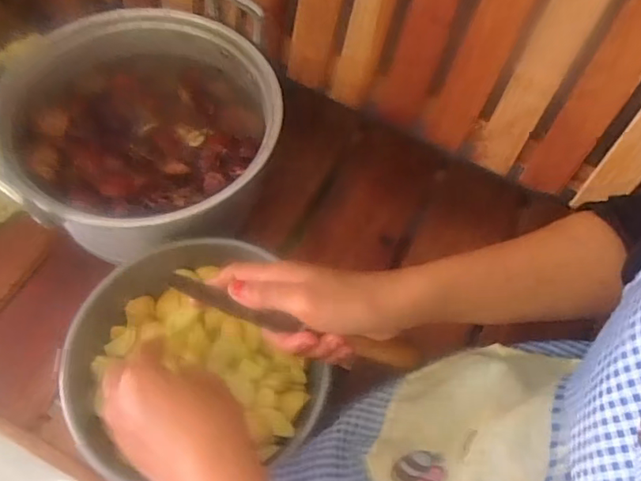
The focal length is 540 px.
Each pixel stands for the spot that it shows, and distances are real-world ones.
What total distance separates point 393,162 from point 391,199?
5.3cm

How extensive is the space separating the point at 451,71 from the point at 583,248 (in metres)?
0.199

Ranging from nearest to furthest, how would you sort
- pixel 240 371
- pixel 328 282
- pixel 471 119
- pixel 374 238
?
pixel 328 282, pixel 240 371, pixel 471 119, pixel 374 238

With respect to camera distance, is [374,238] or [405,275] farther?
[374,238]

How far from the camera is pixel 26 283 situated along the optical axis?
1.780 feet

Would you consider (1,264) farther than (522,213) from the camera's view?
No

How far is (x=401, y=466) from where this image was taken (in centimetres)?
33.5

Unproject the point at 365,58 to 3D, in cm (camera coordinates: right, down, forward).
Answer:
(4.2, -17.1, 50.6)

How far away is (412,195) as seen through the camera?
2.058 feet

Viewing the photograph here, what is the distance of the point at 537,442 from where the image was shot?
299 mm

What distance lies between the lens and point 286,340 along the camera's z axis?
0.389 metres

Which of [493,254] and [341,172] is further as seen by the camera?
[341,172]

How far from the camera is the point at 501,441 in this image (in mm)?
312

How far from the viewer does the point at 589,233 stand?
0.380 meters

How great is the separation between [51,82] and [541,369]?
19.28 inches

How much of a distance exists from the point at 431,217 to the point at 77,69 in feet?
1.306

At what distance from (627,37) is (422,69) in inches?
6.43

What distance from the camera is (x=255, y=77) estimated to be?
0.502 meters

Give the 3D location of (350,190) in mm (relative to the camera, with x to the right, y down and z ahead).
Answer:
(35, -59, 631)

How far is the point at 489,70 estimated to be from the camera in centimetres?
46.1

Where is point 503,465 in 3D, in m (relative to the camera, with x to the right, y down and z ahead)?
(0.101, 0.124, 0.299)

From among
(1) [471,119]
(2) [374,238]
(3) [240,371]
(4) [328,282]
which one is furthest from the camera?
(2) [374,238]

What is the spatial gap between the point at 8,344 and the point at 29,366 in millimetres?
33
